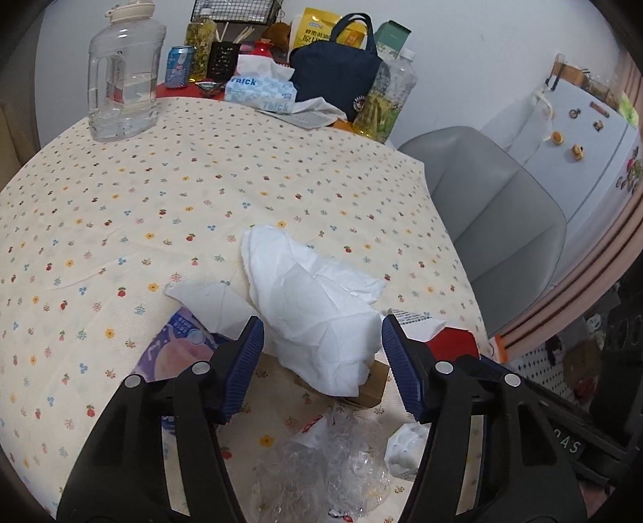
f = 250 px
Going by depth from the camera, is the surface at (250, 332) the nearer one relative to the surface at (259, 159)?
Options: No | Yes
Yes
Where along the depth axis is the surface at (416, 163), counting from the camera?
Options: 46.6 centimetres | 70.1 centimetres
46.6 centimetres
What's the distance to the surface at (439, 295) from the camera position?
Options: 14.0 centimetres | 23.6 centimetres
23.6 centimetres
